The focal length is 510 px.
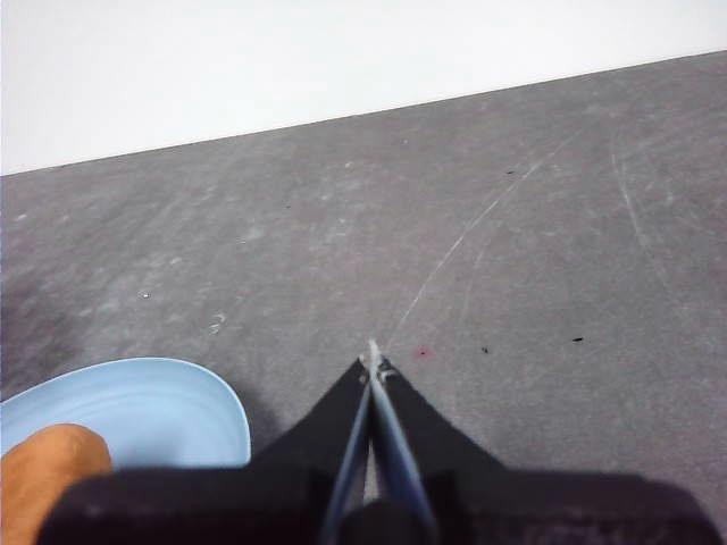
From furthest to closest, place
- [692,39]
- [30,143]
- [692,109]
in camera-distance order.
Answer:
[30,143] → [692,39] → [692,109]

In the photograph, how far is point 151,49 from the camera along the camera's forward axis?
74.1 cm

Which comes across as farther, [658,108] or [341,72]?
[341,72]

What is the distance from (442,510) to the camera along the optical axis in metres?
0.064

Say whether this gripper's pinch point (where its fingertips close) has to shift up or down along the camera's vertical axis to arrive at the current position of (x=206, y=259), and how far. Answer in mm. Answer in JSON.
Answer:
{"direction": "up", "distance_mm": 37}

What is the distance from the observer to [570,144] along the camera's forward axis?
20.95 inches

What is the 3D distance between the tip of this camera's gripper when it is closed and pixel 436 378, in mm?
168

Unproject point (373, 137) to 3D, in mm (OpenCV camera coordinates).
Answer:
(1, -173, 665)

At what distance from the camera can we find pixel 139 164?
2.490 feet

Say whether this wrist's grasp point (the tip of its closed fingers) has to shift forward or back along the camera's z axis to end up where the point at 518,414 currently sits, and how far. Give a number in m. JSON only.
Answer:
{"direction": "forward", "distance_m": 0.129}

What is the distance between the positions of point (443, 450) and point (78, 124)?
0.900 metres

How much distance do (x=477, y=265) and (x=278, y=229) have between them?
0.204 metres

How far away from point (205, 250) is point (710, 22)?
0.721 m

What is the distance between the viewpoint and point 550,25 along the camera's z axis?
2.300 feet

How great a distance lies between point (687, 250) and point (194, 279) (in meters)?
0.377

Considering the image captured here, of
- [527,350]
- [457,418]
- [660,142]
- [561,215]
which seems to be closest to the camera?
[457,418]

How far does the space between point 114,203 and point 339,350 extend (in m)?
0.445

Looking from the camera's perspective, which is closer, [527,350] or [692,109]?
[527,350]

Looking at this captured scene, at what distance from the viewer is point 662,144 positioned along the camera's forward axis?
1.616 ft

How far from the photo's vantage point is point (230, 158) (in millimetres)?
706

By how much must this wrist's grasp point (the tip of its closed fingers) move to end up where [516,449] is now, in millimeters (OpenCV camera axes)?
(69, 60, 113)

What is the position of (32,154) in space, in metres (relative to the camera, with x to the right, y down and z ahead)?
(-0.554, -0.189, 0.836)

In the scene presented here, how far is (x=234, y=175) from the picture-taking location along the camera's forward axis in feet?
2.110

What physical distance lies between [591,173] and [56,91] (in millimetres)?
768

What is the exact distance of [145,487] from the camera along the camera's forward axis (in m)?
0.054

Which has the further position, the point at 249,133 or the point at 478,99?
the point at 249,133

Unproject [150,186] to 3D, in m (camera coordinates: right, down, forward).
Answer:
(-0.286, -0.109, 0.662)
